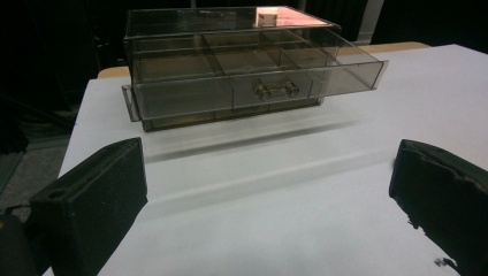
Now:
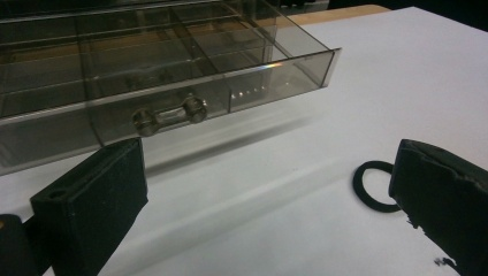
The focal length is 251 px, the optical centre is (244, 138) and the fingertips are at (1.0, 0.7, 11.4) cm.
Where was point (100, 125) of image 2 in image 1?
[236, 92]
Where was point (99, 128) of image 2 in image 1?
[234, 94]
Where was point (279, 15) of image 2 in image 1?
[340, 39]
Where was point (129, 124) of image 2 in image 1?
[251, 94]
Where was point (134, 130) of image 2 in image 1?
[256, 98]
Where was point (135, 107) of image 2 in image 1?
[256, 84]
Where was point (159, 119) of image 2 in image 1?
[271, 92]
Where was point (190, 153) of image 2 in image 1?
[266, 135]
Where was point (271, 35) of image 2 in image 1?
[332, 54]
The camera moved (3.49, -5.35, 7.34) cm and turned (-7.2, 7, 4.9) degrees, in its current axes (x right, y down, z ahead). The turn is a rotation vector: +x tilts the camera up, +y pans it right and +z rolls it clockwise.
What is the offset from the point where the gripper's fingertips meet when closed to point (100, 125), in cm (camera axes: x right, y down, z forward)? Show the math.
Same point in image 1: (236, 92)
Lens distortion: small
Corrected for the turn = (236, 92) rotated by (7.2, -7, -4.9) degrees = (199, 60)
Parallax in x = 199 - 100 = 99 px
Pixels from centre = 199 - 244 = -45 px
Depth = (focal length * move right - pixels from centre * move ahead) / parallax = (251 * 3.49 - (-45) * 7.34) / 99 = (875.99 - (-330.3)) / 99 = 1206.29 / 99 = 12.2 cm
Right of the camera = (x - centre x) * depth / focal length = (100 - 244) * 12.2 / 251 = -7.0 cm
Down from the camera = (y - centre y) * depth / focal length = (125 - 138) * 12.2 / 251 = -0.6 cm
Offset = (right, down, depth) - fingertips = (-7.0, -0.6, 12.2) - (1.0, 0.7, 11.4) = (-8.0, -1.3, 0.8) cm
Between the fingers? no
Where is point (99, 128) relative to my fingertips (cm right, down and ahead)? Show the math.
Same point in image 1: (234, 94)
Lens distortion: small
Corrected for the turn = (234, 94) rotated by (7.2, -7, -4.9) degrees = (197, 62)
Parallax in x = 197 - 99 = 98 px
Pixels from centre = 197 - 244 = -47 px
Depth = (focal length * move right - pixels from centre * move ahead) / parallax = (251 * 3.49 - (-47) * 7.34) / 98 = (875.99 - (-344.98)) / 98 = 1220.97 / 98 = 12.5 cm
Right of the camera = (x - centre x) * depth / focal length = (99 - 244) * 12.5 / 251 = -7.2 cm
Down from the camera = (y - centre y) * depth / focal length = (128 - 138) * 12.5 / 251 = -0.5 cm
Offset = (right, down, depth) - fingertips = (-7.2, -0.5, 12.5) - (1.0, 0.7, 11.4) = (-8.2, -1.2, 1.1) cm
Between the fingers? no
